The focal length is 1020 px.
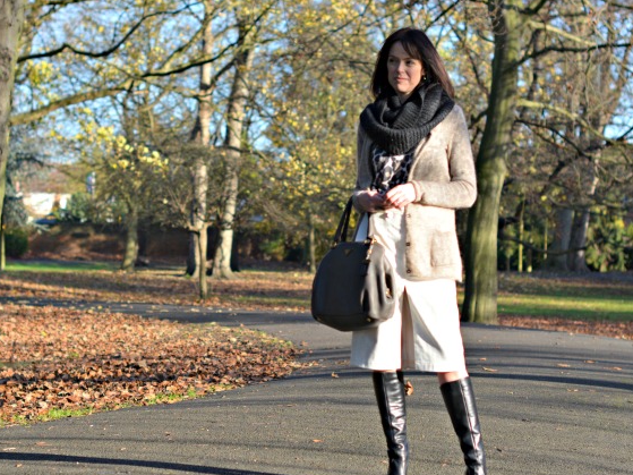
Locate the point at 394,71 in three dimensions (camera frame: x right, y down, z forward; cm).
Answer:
(36, -77, 477)

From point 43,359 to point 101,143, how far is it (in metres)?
10.3

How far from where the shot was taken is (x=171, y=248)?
58675 mm

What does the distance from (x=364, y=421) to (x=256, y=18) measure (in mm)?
13252

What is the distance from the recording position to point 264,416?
23.2ft

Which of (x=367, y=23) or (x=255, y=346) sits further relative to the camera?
(x=367, y=23)

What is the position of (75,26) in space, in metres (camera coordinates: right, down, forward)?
(-5.55, -4.84, 23.40)

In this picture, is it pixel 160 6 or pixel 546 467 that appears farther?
pixel 160 6

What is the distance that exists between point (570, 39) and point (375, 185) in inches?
564

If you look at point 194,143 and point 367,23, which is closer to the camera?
point 367,23

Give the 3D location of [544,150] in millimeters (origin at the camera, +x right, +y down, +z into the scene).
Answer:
(4794, -1834, 21549)

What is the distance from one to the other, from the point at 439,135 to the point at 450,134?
61 millimetres

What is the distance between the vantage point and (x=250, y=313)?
19.9 metres

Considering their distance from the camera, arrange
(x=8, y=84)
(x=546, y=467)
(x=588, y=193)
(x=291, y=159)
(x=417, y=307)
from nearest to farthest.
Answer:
(x=417, y=307)
(x=546, y=467)
(x=8, y=84)
(x=588, y=193)
(x=291, y=159)

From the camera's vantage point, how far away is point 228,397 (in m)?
8.51

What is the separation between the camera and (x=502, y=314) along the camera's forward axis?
24.4 metres

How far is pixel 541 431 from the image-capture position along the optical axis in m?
6.67

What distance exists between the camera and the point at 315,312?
458 centimetres

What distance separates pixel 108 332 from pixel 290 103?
31.8ft

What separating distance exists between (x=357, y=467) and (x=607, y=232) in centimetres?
4625

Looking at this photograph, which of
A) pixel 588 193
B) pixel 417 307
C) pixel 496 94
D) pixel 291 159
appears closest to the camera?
pixel 417 307

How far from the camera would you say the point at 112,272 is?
39.7m

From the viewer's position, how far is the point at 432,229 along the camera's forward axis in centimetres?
460
